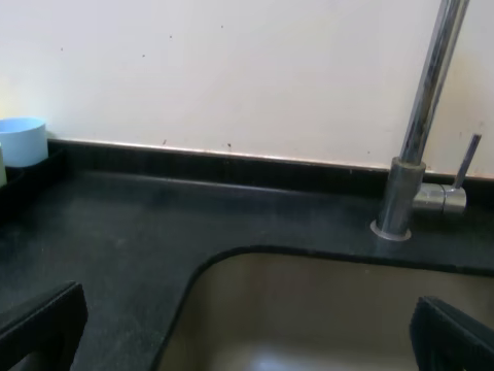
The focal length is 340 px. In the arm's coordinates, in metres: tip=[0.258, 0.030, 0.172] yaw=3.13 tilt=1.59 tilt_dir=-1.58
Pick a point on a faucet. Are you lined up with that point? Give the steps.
Faucet: pixel (411, 195)
Spot straight below the gripper: below the image
Gap right in the image ≈ 0.182 m
Gap up in the image ≈ 0.271 m
Image right, in the arm's axes = (cos(yaw), sin(yaw)) = (cos(3.13), sin(3.13)) = (-1.000, 0.012)
Image up, in the arm's axes = (-sin(yaw), cos(yaw)) = (-0.012, -1.000)
Move = gap right × image right + gap up × image up = 0.182 × (-1.000, 0.012) + 0.271 × (-0.012, -1.000) = (-0.185, -0.269) m
Target = tip + move = (0.258, 0.030) + (-0.185, -0.269) = (0.073, -0.239) m
Length of the move = √((-0.185)² + (-0.269)²) = 0.326 m
Lined up (within 0.02 m)? 0.326 ≥ 0.02, so no
